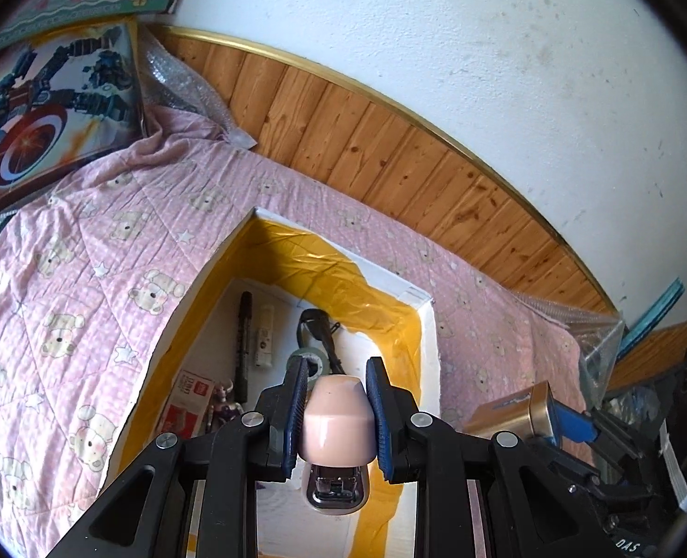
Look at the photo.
Input: What's the distance between the surface at 329,211 and the surface at 313,283?
Output: I get 25.2 cm.
Input: Can you measure the surface at 481,458 to the surface at 199,160?
Output: 56.9 cm
Input: How far away does the surface at 276,182 sit from the point where this was shot?
Output: That's 52.6 cm.
